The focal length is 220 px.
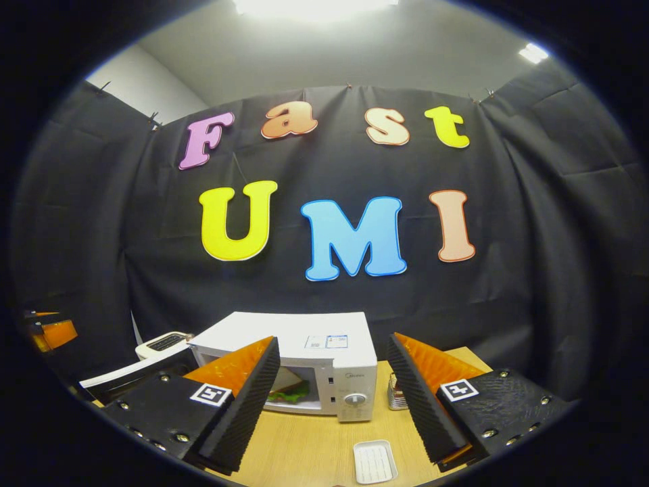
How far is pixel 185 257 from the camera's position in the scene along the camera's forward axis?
2.326 feet

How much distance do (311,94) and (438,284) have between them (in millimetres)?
1039

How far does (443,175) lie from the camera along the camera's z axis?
0.715 metres

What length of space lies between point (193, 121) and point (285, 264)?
891 millimetres

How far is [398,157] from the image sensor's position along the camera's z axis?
72.8cm

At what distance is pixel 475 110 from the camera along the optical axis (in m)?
0.690

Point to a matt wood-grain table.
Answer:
[309,446]

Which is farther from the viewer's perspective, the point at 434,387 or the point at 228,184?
the point at 228,184

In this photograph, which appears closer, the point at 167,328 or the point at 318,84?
the point at 167,328

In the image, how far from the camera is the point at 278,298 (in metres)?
0.704

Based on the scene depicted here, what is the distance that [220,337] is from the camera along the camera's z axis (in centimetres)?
40.6

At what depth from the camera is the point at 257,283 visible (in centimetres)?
70.6

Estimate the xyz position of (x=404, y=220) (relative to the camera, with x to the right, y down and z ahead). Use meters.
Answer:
(0.279, -0.091, 0.716)

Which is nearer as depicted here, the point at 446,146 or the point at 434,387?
the point at 434,387

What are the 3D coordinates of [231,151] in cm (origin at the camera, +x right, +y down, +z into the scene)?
(-37.1, -41.7, 73.3)

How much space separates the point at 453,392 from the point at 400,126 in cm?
95.7

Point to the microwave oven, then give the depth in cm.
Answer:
(303, 338), 43.0 cm

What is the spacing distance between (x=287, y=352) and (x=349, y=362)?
121 mm

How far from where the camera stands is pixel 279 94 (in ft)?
2.484
